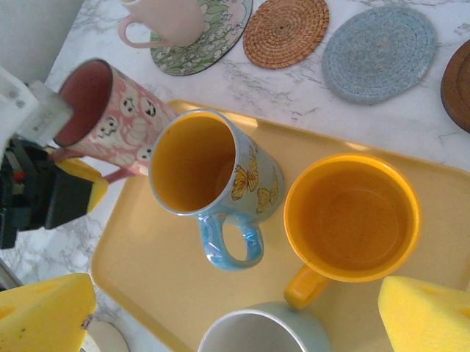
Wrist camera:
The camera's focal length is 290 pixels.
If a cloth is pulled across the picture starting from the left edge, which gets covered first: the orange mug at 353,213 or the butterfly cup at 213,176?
the butterfly cup
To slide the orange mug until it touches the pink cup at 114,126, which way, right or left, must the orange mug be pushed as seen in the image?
left
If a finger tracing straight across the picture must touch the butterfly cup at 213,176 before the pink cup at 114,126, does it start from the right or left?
right
